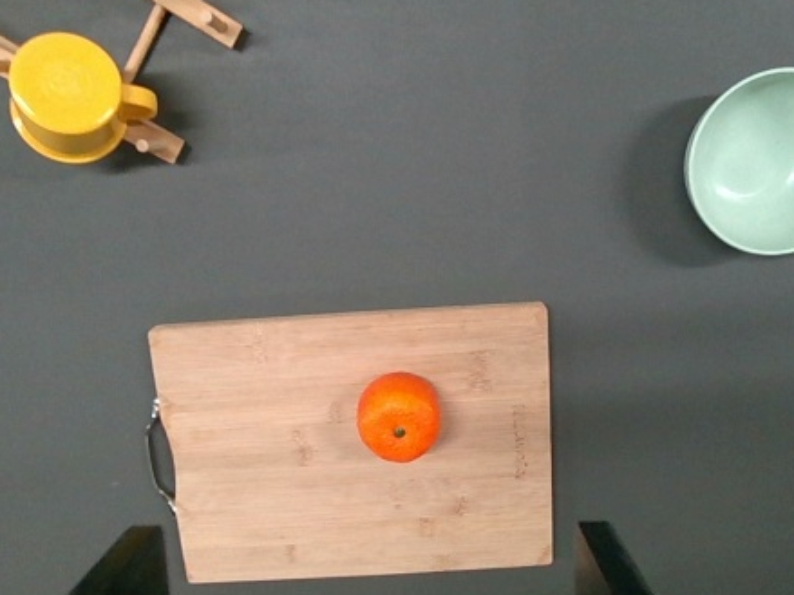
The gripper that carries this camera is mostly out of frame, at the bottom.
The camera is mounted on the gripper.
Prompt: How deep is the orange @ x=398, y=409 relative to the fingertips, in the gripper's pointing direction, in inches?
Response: 14.5 in

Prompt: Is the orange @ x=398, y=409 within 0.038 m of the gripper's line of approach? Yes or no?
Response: No

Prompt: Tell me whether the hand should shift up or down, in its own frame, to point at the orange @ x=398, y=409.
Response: Down

